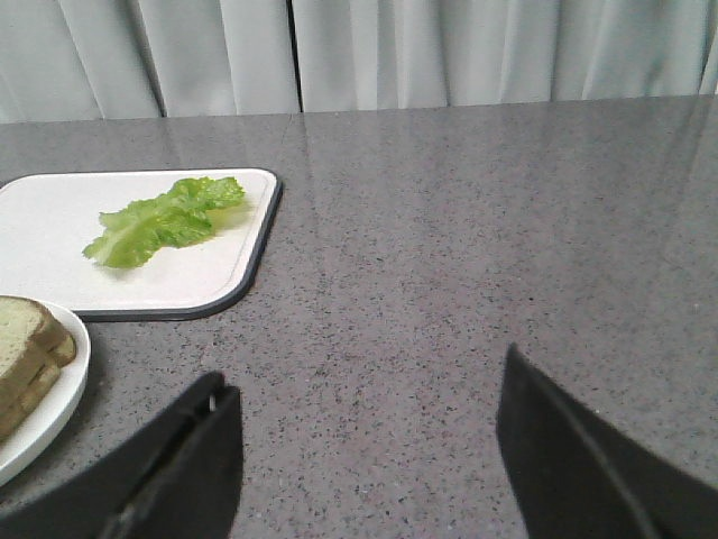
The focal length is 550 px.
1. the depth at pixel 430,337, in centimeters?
Approximately 38.7 cm
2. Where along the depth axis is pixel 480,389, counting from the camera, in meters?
Approximately 0.347 m
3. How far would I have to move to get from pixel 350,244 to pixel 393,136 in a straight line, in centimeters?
Approximately 24.2 cm
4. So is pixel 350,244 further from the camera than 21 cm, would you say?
Yep
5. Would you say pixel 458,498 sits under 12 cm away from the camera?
Nope
